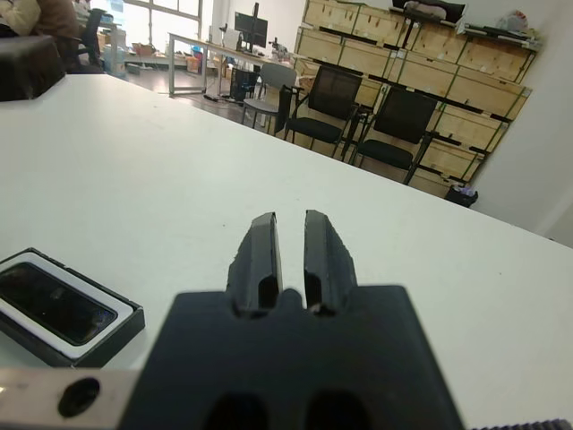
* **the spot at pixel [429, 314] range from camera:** 27.4 centimetres
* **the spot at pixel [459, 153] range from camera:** 255.0 centimetres
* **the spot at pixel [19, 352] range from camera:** 15.7 centimetres
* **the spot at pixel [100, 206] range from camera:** 28.9 centimetres
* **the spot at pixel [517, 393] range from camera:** 22.0 centimetres
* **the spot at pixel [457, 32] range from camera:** 242.4 centimetres
